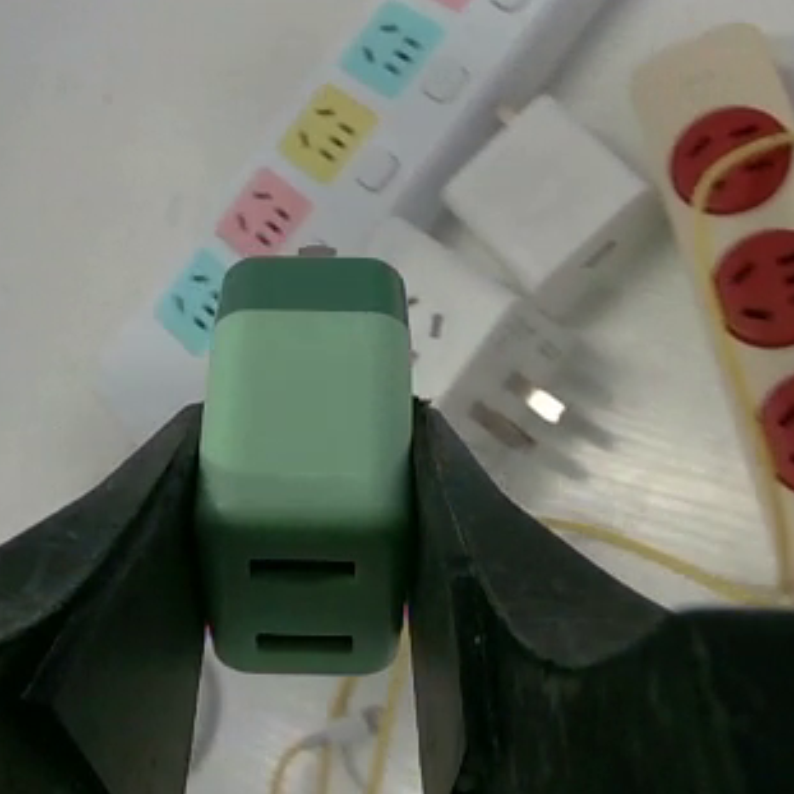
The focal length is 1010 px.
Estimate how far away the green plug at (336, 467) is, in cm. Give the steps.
True size ≈ 2.5 cm
Edges: (200, 467), (412, 467)
Size in the image = 412 - 200 = 212 px
Depth = focal length × true size / size in the image = 1010 × 2.5 / 212 = 11.9 cm
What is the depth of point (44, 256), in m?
0.51
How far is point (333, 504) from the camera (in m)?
0.10
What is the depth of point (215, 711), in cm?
6.7
